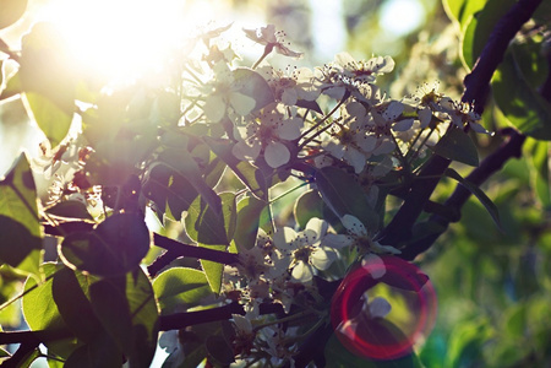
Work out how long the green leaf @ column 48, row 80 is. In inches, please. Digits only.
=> 2.1
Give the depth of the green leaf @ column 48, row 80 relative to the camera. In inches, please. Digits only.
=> 18.9
